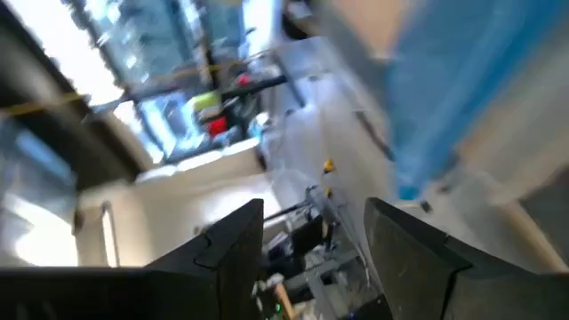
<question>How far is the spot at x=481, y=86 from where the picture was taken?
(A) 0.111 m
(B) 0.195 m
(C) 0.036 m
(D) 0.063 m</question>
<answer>B</answer>
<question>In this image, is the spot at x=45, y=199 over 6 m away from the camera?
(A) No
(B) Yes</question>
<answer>A</answer>
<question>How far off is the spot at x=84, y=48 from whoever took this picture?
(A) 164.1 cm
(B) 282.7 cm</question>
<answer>B</answer>
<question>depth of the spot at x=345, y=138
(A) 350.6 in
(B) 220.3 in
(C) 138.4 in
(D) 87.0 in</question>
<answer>D</answer>
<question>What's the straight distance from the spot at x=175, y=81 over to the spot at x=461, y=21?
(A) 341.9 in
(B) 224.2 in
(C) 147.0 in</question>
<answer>C</answer>
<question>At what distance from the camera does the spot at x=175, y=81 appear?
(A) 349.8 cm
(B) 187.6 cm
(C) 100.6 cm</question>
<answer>A</answer>
